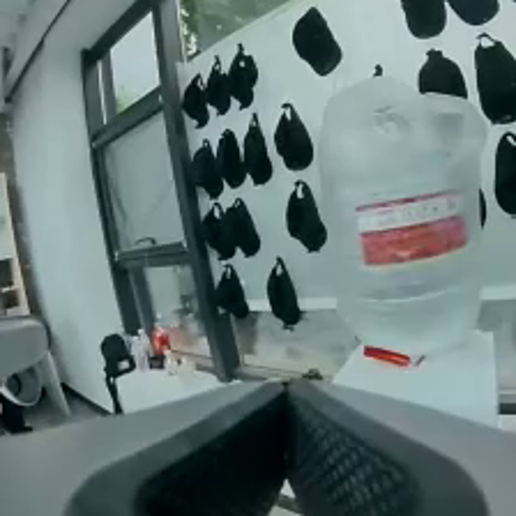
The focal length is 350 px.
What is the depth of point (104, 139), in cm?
204.5
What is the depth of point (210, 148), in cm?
159.5
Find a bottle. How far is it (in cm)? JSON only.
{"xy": [399, 153], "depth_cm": 51.9}
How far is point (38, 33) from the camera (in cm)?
188.2
